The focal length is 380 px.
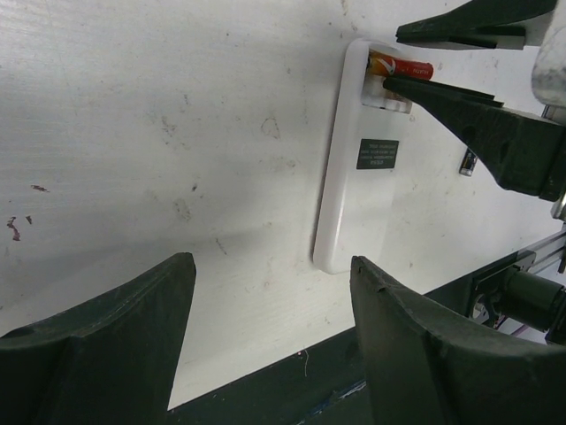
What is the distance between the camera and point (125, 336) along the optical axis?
0.085m

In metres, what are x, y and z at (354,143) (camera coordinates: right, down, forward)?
(0.038, -0.037, 0.207)

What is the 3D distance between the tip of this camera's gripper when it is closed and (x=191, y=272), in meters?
0.031

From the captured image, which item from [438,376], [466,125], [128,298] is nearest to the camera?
[438,376]

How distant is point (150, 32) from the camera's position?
14.2 centimetres

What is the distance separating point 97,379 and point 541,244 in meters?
0.662

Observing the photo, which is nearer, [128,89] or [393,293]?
[393,293]

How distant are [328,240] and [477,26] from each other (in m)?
0.126

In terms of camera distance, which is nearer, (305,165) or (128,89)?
(128,89)

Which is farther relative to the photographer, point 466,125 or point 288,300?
point 288,300

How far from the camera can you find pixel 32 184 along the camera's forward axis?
0.131 m

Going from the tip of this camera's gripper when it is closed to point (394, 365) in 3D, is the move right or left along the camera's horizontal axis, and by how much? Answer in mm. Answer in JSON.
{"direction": "right", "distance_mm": 30}

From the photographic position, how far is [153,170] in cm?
15.7

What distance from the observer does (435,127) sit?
28.8 cm

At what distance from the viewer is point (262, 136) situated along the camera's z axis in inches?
7.40

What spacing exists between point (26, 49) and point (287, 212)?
136 millimetres

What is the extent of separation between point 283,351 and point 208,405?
0.184 ft

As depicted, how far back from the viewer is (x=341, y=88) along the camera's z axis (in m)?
0.206

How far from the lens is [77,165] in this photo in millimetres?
138

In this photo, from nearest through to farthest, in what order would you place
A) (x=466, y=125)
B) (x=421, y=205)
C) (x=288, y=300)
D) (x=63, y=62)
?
(x=63, y=62) → (x=466, y=125) → (x=288, y=300) → (x=421, y=205)

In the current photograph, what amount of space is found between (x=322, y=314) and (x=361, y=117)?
0.440 ft

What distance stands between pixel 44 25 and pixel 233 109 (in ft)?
0.248

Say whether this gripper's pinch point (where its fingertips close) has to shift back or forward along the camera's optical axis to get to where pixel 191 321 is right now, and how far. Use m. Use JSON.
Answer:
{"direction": "forward", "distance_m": 0.042}

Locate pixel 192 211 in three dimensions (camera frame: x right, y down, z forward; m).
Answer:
(-0.041, -0.001, 0.174)

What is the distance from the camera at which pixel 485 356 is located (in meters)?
0.048

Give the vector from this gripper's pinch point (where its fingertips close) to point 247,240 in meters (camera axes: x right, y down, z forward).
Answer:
(-0.014, -0.004, 0.051)

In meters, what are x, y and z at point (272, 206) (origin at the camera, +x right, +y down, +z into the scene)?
(-0.005, -0.003, 0.205)
